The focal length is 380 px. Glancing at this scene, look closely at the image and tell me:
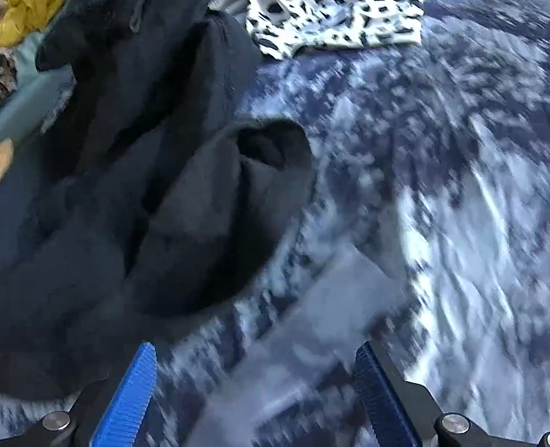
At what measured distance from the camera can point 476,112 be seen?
203 mm

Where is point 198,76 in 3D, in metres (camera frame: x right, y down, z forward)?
(-0.051, -0.102, 0.243)

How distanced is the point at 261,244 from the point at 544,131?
0.178 metres

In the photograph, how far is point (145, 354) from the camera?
83 millimetres

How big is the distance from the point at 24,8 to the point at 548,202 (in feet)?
3.887

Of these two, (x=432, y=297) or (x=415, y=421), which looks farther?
(x=432, y=297)

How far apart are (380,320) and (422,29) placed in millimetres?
233

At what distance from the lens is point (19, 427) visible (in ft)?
0.701

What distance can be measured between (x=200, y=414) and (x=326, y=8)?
0.345 meters

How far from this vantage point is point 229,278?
7.81 inches

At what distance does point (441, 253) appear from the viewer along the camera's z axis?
6.76 inches

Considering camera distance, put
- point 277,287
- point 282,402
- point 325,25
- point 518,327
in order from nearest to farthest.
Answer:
point 518,327
point 282,402
point 277,287
point 325,25

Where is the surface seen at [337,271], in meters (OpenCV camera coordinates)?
(0.032, 0.024, 0.192)

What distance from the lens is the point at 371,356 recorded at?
0.083 m

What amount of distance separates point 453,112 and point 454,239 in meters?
0.089

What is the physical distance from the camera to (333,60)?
28.1 centimetres

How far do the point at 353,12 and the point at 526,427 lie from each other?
32.0 centimetres

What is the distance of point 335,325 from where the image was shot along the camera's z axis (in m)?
0.178

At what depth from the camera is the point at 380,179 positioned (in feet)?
0.685

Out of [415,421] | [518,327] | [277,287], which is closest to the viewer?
[415,421]

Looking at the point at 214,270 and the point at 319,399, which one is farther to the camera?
the point at 214,270

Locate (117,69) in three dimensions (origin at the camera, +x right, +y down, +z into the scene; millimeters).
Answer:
(-127, -128, 275)

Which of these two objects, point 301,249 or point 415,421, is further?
point 301,249
